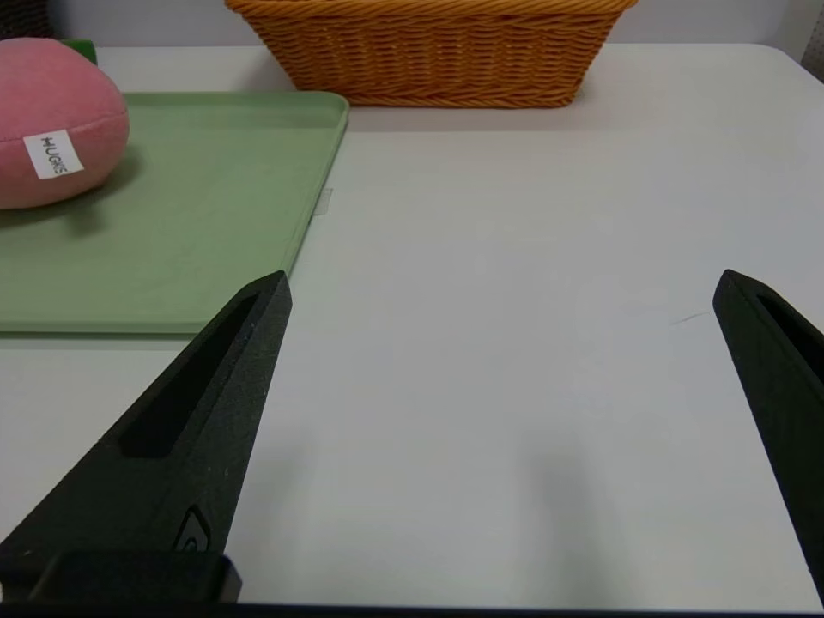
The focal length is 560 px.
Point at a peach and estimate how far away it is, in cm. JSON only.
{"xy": [6, 120], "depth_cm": 28.5}
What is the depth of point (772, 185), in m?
0.357
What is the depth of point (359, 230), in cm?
32.5
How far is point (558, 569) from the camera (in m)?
0.181
